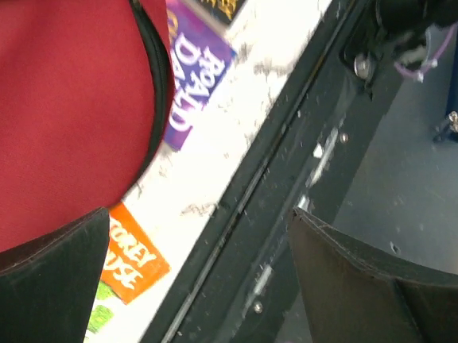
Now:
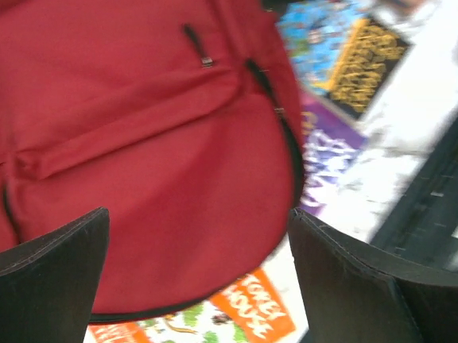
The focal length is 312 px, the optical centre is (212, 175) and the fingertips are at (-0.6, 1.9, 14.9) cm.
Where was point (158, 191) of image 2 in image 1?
out of view
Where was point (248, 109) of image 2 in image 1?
out of view
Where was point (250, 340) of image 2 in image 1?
[118, 293]
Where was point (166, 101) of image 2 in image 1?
out of view
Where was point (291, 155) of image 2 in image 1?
[153, 61]
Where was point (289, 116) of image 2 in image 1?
[150, 7]
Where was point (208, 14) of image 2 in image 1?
out of view
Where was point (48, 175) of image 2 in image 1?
out of view
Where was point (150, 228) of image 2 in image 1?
out of view
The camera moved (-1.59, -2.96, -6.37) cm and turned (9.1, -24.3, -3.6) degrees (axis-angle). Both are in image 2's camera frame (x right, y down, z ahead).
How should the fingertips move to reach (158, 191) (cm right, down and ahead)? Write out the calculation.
Same point in image 1: out of view, so can't triangulate
Depth ≈ 30.4 cm
Right of the camera = (x - centre x) * depth / focal length = (158 - 212) * 30.4 / 312 = -5.3 cm
Down from the camera = (y - centre y) * depth / focal length = (191 - 175) * 30.4 / 312 = 1.6 cm
From the fingertips = (right, down, depth) - fingertips = (-5.3, 1.6, 30.4) - (-0.6, 1.9, 14.9) = (-4.7, -0.3, 15.5) cm
Would the fingertips close on that exact spot? no
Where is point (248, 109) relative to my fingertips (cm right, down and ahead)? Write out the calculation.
Same point in image 1: out of view, so can't triangulate
Depth ≈ 31.1 cm
Right of the camera = (x - centre x) * depth / focal length = (248 - 212) * 31.1 / 312 = 3.6 cm
Down from the camera = (y - centre y) * depth / focal length = (109 - 175) * 31.1 / 312 = -6.6 cm
From the fingertips = (right, down, depth) - fingertips = (3.6, -6.6, 31.1) - (-0.6, 1.9, 14.9) = (4.2, -8.5, 16.2) cm
Would the fingertips close on that exact spot? no
